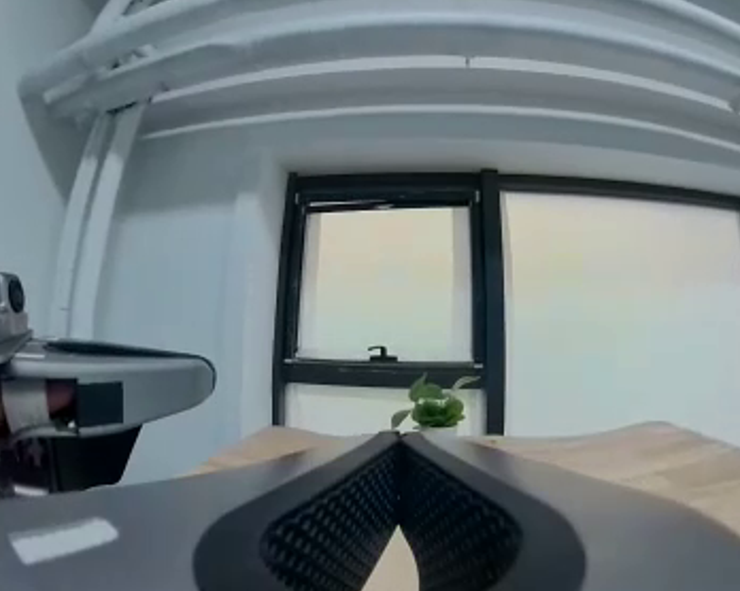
In the real scene, the plant @ 434,404 and the spot at 224,281 are separated by 86 cm, point to point.
The distance between the lens and the spot at 560,171 is 120 cm.
From the viewpoint of this photo, the plant @ 434,404 is 78 cm away.
The spot at 432,215 has a depth from the camera of 138 cm.
The spot at 309,296 sits 144 cm from the camera.
Between the spot at 679,373 and the spot at 511,483, the one that lies farther from the camera is the spot at 679,373.
From the look of it, the spot at 224,281 is 116 cm from the camera.
